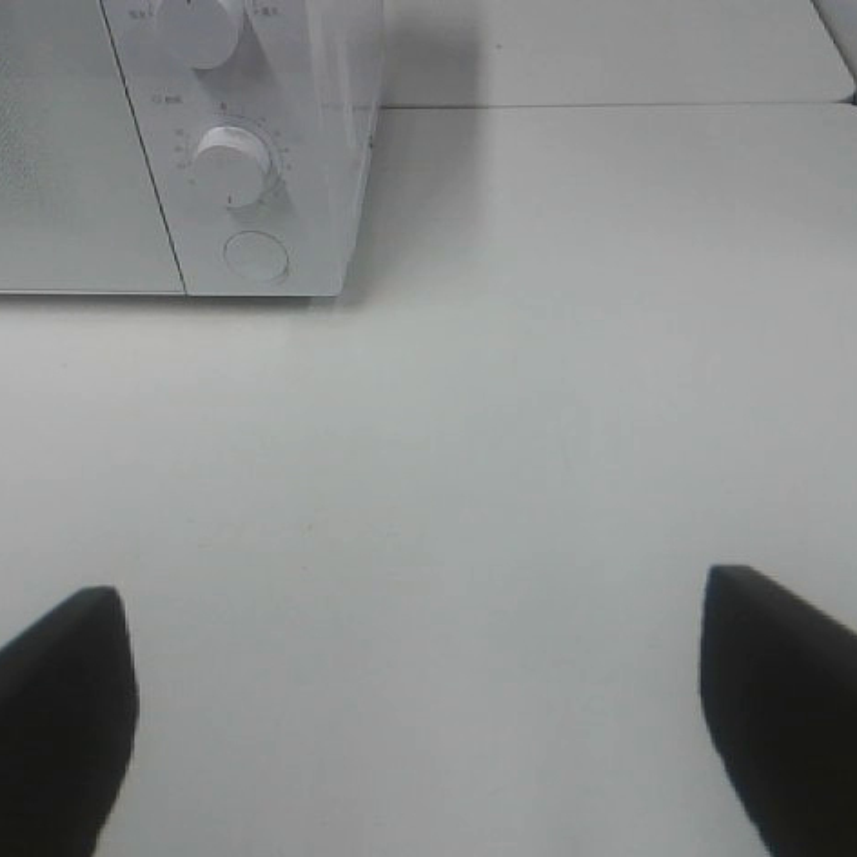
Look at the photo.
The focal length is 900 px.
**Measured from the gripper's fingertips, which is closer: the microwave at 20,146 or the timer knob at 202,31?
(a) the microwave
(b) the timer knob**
b

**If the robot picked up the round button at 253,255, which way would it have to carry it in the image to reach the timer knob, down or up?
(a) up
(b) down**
a

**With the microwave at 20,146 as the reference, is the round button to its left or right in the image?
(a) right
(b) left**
a

